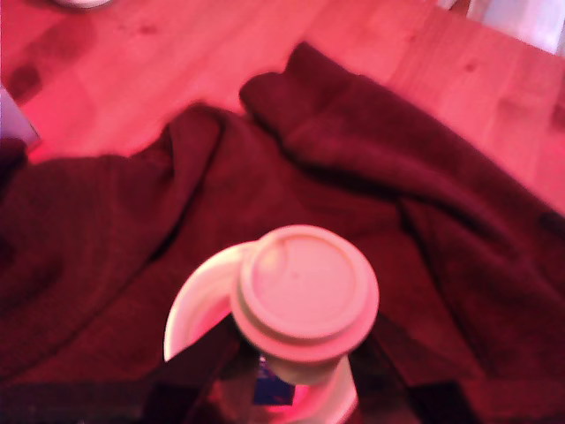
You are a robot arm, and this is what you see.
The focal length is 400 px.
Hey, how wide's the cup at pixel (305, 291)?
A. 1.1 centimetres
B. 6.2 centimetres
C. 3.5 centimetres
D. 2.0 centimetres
C.
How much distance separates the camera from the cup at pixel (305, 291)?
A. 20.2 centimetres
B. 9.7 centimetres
B.
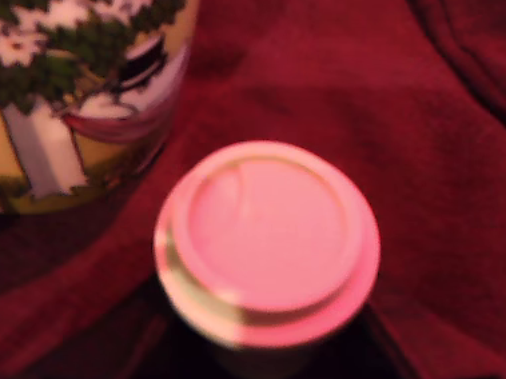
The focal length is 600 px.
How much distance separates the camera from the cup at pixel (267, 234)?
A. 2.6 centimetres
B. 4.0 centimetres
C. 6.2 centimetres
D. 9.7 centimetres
D.
